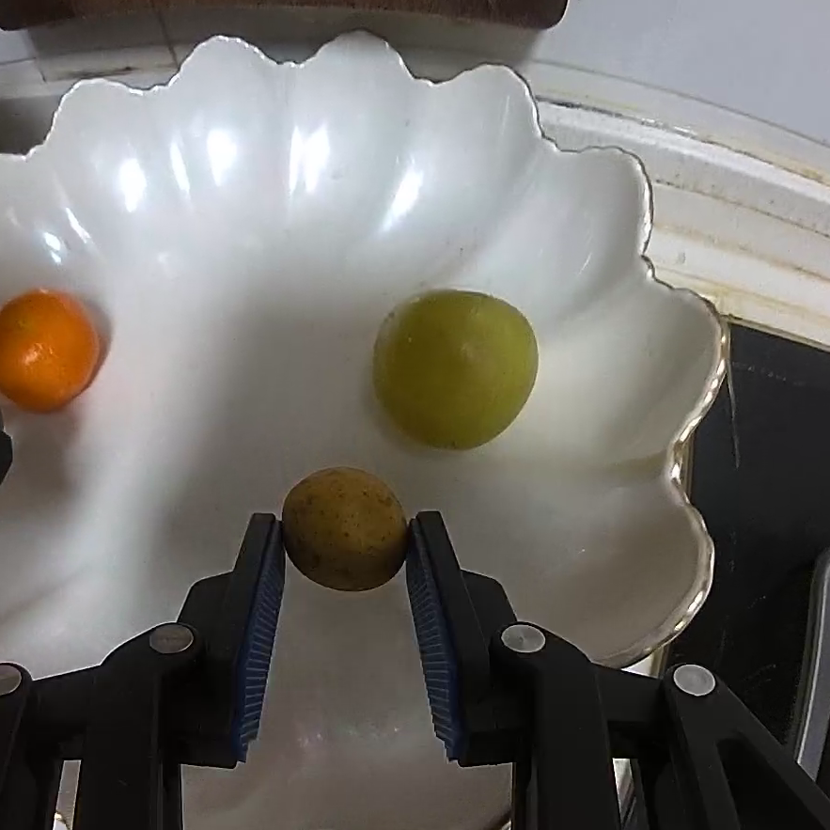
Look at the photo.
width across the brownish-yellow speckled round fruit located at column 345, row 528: 2.5 centimeters
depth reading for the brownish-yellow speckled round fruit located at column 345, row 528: 11.1 centimeters
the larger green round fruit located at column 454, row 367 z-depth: 14.9 centimeters
